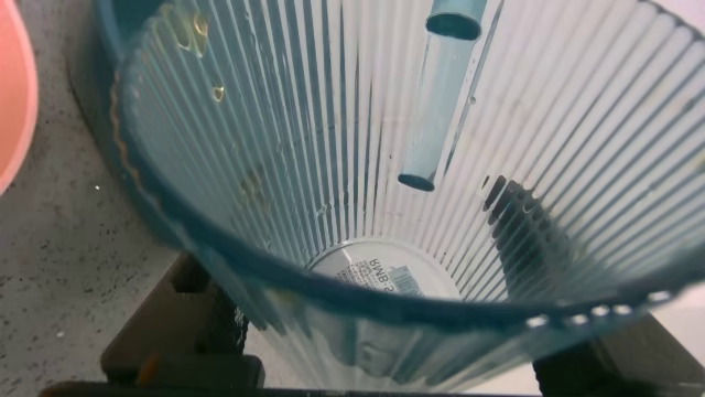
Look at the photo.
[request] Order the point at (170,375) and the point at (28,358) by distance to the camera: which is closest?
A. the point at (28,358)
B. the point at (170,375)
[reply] B
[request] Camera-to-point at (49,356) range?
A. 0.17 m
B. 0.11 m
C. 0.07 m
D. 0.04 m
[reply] A
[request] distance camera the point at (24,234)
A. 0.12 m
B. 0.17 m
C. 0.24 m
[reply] B
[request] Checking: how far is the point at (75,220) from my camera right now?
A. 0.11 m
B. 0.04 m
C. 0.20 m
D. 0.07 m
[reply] C
